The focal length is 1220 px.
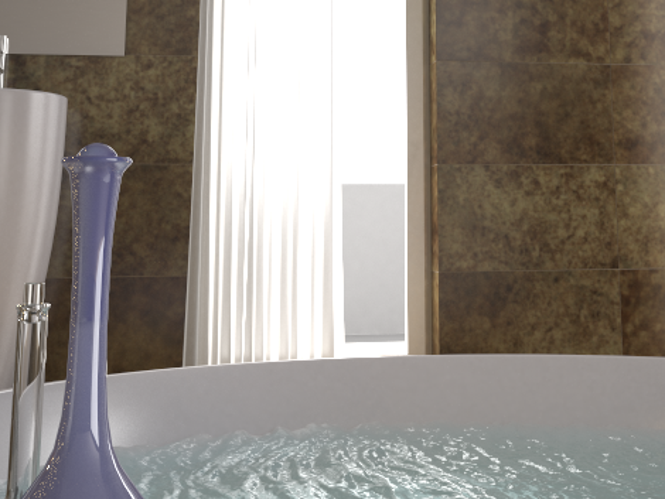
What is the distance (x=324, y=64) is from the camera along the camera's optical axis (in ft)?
13.5

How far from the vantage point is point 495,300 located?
422 centimetres

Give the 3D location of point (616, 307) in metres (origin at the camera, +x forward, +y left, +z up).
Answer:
(4.27, -0.97, -0.20)

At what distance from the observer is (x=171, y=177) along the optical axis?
409 centimetres

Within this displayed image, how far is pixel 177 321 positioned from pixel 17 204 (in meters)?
0.71

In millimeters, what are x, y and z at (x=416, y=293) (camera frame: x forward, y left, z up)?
(4293, -289, -142)

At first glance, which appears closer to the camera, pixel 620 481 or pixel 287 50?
pixel 620 481

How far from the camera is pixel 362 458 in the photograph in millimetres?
2283

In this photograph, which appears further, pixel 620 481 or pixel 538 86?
pixel 538 86

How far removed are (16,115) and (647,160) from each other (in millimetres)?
2128

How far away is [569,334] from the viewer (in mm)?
4252

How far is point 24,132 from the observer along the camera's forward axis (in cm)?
364

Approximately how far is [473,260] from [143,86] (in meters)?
1.25

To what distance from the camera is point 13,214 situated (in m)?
3.64

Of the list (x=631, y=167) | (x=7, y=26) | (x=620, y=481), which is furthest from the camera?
(x=631, y=167)

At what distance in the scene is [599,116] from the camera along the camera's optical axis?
14.0 feet

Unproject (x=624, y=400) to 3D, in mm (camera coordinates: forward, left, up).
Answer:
(2658, -615, -312)

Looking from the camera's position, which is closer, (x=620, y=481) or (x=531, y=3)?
(x=620, y=481)

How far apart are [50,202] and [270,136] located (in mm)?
748

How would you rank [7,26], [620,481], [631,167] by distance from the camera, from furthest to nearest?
[631,167]
[7,26]
[620,481]

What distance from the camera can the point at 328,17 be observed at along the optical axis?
4.10m

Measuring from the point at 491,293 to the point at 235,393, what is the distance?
172 centimetres

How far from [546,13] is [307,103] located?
91 cm
